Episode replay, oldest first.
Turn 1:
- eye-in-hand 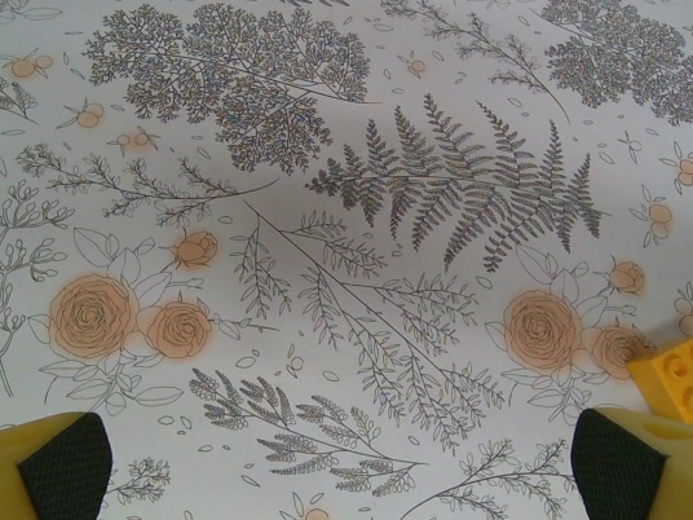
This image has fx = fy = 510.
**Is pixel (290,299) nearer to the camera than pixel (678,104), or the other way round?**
pixel (290,299)

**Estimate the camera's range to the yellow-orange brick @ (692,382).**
~23.3 centimeters

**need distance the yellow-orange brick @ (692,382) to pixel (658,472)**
~19.8 centimeters

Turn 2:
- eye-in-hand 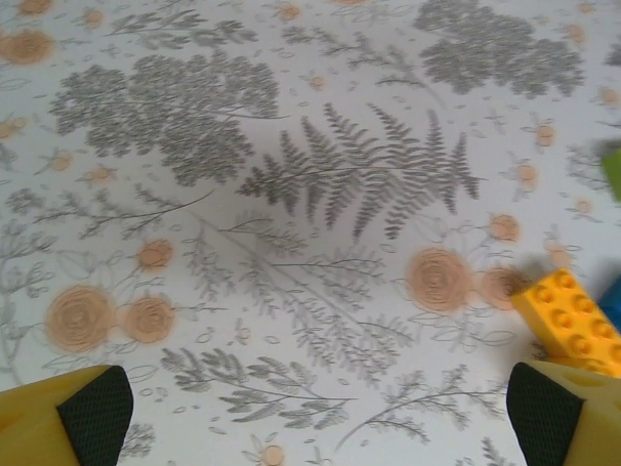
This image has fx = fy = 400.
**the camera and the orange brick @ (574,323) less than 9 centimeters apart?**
no

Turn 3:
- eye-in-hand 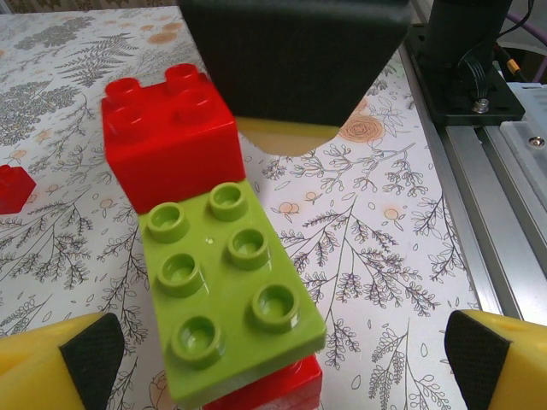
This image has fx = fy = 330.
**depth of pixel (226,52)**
~8.9 centimeters

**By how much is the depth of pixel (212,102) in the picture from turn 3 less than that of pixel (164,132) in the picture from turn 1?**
17.7 centimeters

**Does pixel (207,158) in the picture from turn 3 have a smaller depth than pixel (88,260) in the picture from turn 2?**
yes

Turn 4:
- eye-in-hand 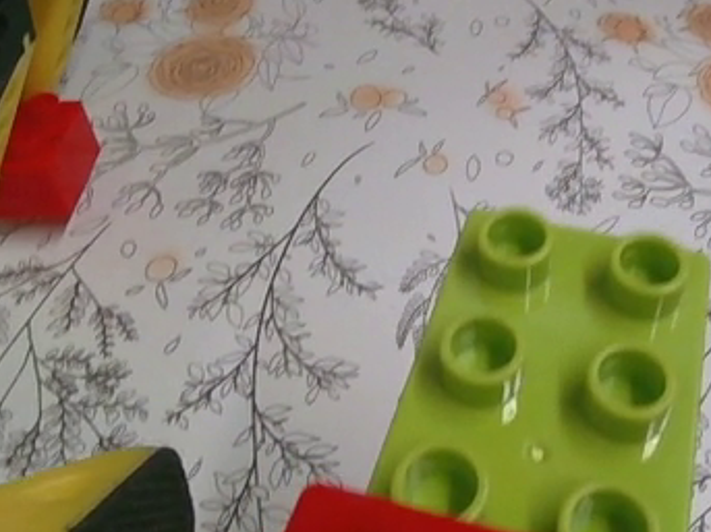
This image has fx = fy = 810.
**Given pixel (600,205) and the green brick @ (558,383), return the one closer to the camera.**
the green brick @ (558,383)

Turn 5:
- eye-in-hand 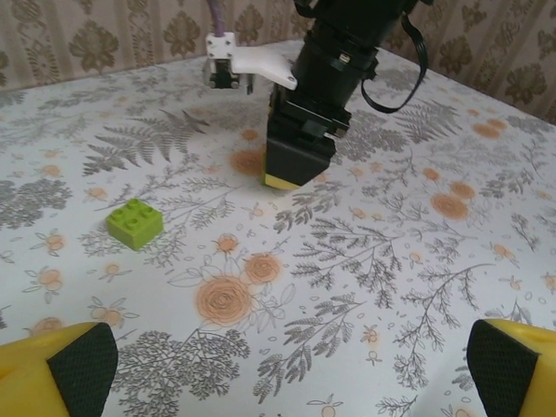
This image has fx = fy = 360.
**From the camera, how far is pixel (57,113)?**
~42.2 centimeters

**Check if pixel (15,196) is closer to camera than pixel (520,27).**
yes

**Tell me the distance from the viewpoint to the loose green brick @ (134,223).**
~28.7 centimeters

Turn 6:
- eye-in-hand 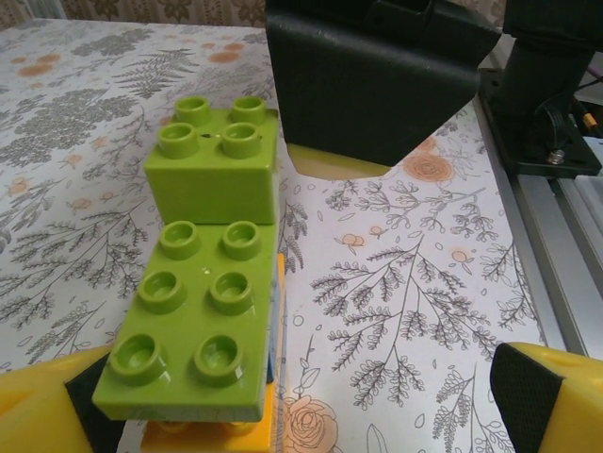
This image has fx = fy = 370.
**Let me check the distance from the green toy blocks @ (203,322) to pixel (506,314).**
~18.3 centimeters

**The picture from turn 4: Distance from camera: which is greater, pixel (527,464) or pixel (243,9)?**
pixel (243,9)

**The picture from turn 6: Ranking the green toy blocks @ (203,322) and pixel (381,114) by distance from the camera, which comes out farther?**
pixel (381,114)

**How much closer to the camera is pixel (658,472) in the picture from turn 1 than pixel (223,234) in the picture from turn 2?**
17.9 centimeters

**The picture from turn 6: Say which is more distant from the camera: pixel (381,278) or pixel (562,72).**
pixel (562,72)

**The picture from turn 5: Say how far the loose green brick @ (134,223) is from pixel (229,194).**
~9.8 centimeters

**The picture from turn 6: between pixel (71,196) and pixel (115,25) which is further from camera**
pixel (115,25)

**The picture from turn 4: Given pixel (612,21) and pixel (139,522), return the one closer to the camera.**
pixel (139,522)

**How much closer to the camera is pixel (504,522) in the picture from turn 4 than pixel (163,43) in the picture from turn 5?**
50.4 centimeters

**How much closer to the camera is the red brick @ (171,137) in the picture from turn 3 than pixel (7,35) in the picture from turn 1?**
18.8 centimeters

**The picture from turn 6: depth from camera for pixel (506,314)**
~20.0 centimeters

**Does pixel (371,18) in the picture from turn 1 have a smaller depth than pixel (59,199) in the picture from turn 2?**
no

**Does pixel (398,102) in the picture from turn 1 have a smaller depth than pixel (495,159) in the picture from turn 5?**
yes

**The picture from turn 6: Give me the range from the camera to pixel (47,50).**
~51.8 centimeters

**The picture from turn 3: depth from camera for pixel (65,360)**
~7.1 centimeters

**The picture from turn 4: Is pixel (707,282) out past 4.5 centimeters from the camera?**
yes

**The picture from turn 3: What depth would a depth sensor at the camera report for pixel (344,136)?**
~27.7 centimeters

